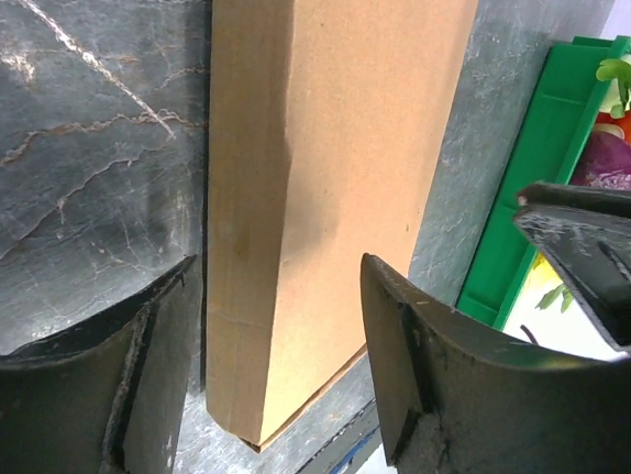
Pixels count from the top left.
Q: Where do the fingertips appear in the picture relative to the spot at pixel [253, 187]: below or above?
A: below
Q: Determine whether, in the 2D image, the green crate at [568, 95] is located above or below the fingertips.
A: above
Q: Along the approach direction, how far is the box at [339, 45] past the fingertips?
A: 3.7 centimeters
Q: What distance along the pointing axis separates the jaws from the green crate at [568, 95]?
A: 27.5 centimeters
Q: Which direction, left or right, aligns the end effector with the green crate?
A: right
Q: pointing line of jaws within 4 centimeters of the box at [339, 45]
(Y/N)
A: N
